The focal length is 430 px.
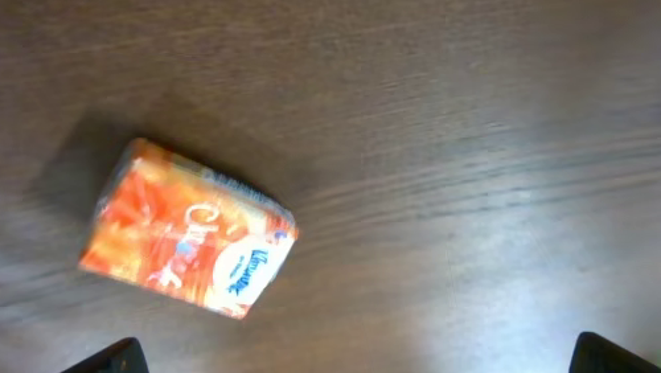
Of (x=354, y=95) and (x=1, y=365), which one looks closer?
(x=354, y=95)

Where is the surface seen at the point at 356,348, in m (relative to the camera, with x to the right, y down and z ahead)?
(0.016, 0.101, 0.264)

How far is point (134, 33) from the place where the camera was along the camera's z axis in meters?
0.160

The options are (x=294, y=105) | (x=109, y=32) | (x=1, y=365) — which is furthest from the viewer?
(x=1, y=365)

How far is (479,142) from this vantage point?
202 mm

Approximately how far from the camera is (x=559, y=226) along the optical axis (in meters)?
0.238

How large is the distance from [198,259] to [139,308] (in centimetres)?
6.7

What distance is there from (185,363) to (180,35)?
17.9cm

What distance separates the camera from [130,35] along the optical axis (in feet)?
0.524

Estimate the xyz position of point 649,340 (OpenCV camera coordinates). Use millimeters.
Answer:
(254, 123, 315)

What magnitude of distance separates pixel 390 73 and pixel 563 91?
0.282 feet

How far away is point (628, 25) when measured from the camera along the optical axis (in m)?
0.184

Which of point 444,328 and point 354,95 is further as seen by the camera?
point 444,328

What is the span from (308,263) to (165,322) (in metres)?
0.082

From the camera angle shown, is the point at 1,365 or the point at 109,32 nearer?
the point at 109,32

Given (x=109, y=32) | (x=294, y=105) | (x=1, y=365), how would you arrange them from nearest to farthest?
(x=109, y=32) < (x=294, y=105) < (x=1, y=365)

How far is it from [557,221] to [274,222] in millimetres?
163

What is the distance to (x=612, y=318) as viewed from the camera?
292 millimetres

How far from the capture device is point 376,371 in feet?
0.914

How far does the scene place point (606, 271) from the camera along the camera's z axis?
10.44 inches

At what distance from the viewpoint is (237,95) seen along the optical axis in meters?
0.176

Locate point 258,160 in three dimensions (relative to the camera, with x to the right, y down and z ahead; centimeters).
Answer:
(-3.1, -1.1, 19.1)

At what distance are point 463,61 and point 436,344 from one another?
18.3 cm
